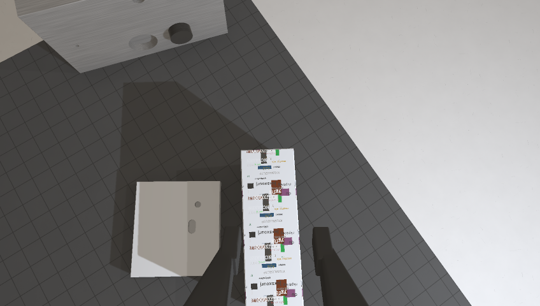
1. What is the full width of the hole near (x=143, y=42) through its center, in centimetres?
3.7
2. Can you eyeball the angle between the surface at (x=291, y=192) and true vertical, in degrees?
90
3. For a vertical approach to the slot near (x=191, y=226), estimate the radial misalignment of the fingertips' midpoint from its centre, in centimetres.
8.8
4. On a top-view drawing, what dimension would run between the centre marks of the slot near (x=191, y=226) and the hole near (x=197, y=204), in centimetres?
2.8
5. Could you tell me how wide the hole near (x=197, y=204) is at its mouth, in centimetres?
0.8
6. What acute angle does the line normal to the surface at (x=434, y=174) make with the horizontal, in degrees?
90
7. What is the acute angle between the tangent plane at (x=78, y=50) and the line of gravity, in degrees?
0
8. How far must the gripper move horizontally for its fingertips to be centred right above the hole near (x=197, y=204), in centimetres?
8.9
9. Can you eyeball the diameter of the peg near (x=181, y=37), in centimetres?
2.9
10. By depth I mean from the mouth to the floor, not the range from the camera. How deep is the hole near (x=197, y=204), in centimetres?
0.5
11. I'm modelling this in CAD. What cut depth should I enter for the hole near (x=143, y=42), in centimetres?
1.1
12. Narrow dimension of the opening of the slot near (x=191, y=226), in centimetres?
0.9
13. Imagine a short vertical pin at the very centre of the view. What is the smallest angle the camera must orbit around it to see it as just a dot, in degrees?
13
